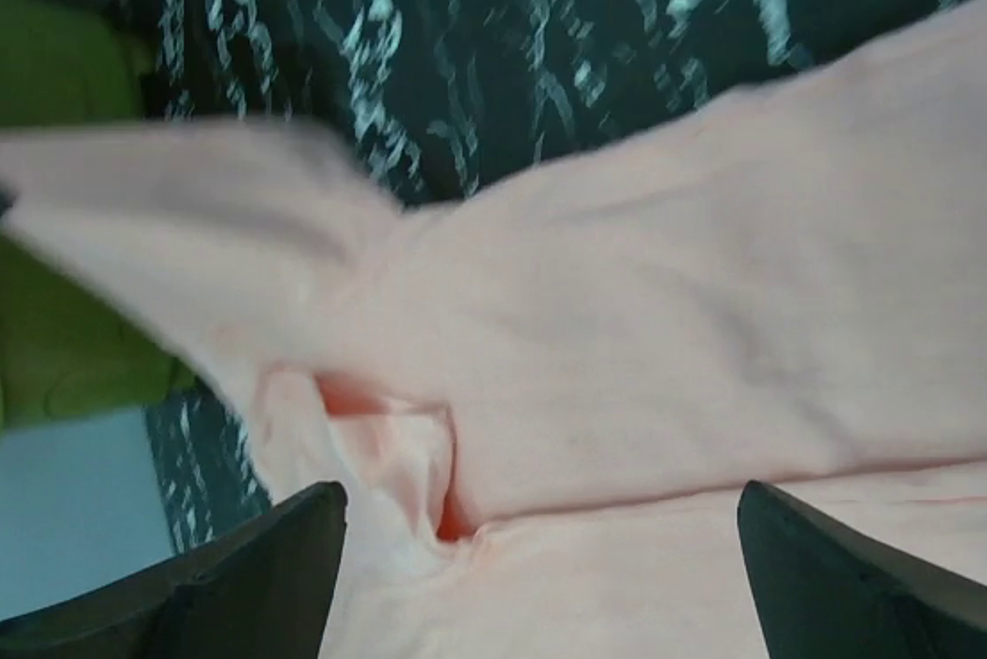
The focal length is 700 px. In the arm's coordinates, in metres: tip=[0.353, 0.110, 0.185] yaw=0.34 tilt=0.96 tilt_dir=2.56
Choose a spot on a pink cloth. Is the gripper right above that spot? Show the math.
Pink cloth: pixel (829, 284)
Where the gripper would land: (827, 401)
Error right in the picture ≈ -0.001 m
Error up in the picture ≈ 0.045 m
Picture right, in the arm's axes = (cos(yaw), sin(yaw)) = (cos(0.34), sin(0.34)) = (0.943, 0.333)
Picture up, in the arm's axes = (-sin(yaw), cos(yaw)) = (-0.333, 0.943)
Move = error right × picture right + error up × picture up = -0.001 × (0.943, 0.333) + 0.045 × (-0.333, 0.943) = (-0.016, 0.042) m
Goal = tip + move = (0.353, 0.110) + (-0.016, 0.042) = (0.337, 0.152) m
Length of the move = √((-0.016)² + 0.042²) = 0.045 m
Lined up (within 0.02 m)? 0.045 ≥ 0.02, so no
